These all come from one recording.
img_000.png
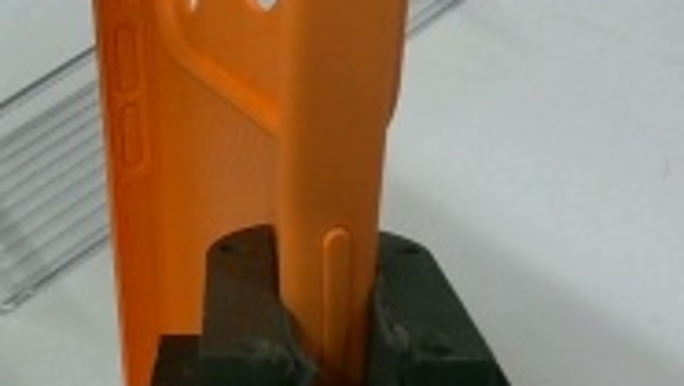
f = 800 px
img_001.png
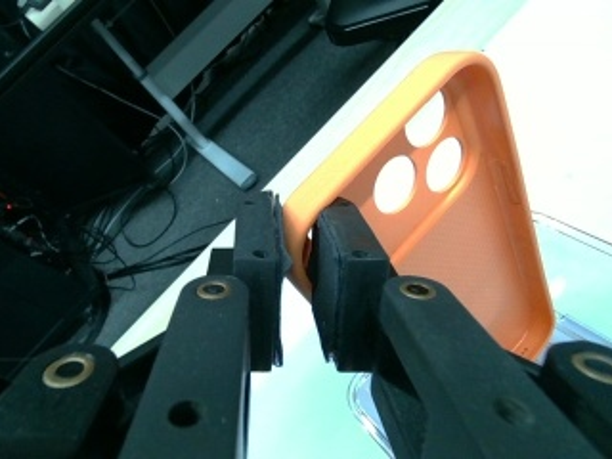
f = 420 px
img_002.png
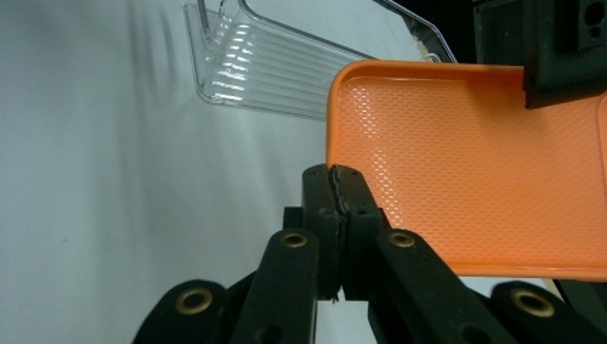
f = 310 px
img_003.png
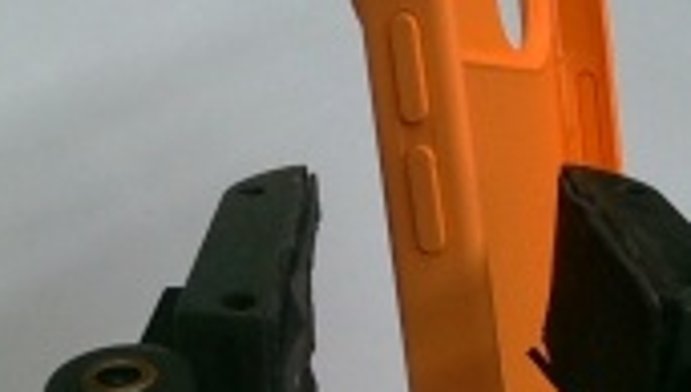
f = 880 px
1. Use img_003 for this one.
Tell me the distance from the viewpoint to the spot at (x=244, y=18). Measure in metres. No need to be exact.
0.34 m, roughly.
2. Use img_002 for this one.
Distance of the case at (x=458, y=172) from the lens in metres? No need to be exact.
Maybe 0.10 m.
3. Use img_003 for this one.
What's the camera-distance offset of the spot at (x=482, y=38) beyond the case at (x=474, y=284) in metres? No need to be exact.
Estimated 0.04 m.
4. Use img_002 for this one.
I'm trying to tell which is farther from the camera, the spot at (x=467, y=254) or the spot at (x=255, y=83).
I'd go with the spot at (x=255, y=83).
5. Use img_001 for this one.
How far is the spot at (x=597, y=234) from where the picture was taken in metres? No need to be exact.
That's 0.22 m.
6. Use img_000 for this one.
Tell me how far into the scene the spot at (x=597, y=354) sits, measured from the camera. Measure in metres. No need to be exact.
About 0.23 m from the camera.
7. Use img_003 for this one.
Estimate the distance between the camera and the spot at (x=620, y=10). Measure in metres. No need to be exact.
About 0.48 m from the camera.
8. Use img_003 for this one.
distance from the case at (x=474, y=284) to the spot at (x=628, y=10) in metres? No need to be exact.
Approximately 0.42 m.
